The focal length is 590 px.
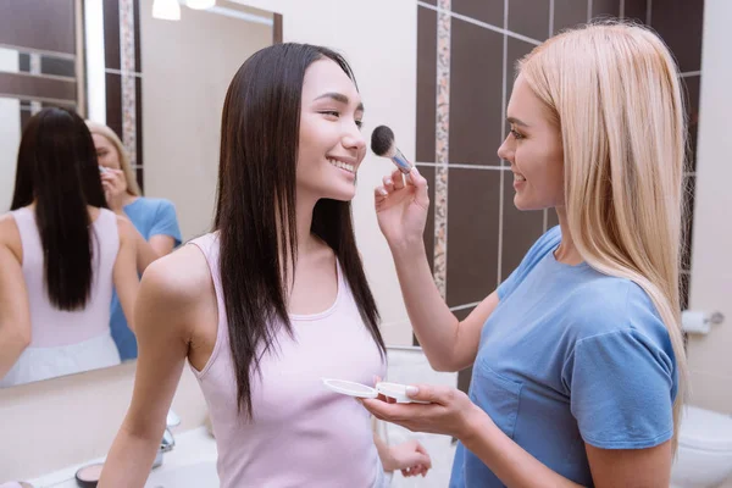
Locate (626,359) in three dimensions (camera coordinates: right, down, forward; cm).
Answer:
(28, 13, 64)

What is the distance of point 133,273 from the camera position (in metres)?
1.17

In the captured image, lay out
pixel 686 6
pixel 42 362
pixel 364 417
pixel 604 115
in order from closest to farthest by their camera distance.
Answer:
1. pixel 604 115
2. pixel 364 417
3. pixel 42 362
4. pixel 686 6

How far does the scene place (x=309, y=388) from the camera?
2.51 feet

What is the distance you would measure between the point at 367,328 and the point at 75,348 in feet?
1.93

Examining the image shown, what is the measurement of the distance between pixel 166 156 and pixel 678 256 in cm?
93

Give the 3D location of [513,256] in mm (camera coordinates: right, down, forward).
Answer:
(524, 46, 2098)

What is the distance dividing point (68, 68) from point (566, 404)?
3.22 ft

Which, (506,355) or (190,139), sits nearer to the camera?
(506,355)

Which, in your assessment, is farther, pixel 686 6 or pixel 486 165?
pixel 686 6

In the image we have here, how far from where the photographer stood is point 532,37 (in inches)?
81.6

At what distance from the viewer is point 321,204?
3.22 ft

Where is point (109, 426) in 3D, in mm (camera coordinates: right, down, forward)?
(-504, 358, 1154)

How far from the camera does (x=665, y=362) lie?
0.67m

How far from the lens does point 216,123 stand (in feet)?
4.06

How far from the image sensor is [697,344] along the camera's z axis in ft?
8.43

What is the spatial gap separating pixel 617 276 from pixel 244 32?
0.91 metres

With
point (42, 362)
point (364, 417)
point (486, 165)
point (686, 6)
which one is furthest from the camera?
point (686, 6)

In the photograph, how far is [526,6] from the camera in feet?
6.68

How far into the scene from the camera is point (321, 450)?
79cm

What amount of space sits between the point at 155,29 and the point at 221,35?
133 millimetres

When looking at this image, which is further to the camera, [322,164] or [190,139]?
[190,139]

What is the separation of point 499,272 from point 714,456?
2.99 ft
